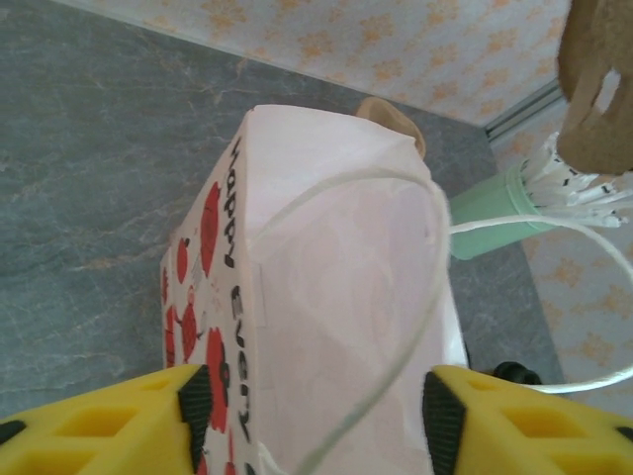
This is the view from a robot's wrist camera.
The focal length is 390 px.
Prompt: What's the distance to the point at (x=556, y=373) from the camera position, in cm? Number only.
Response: 66.8

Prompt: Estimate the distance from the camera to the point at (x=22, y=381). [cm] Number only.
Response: 31.2

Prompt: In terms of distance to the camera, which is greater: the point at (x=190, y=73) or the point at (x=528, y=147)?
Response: point at (x=528, y=147)

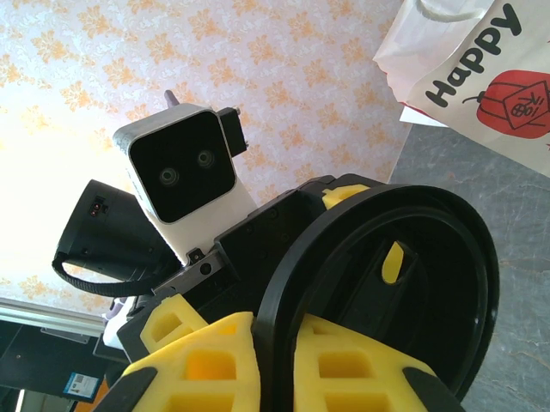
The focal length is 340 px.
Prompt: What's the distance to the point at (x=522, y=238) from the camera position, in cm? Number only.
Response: 40.4

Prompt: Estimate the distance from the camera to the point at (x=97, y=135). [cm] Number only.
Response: 67.7

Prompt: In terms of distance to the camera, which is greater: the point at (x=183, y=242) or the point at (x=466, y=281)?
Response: point at (x=183, y=242)

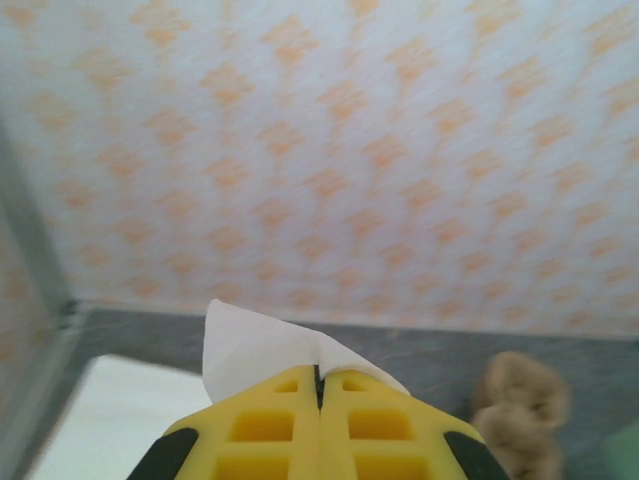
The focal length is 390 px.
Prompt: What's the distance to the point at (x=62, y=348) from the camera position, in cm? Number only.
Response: 64.1

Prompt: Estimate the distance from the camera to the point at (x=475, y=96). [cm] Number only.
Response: 49.3

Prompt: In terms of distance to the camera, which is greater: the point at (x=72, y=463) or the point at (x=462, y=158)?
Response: point at (x=462, y=158)

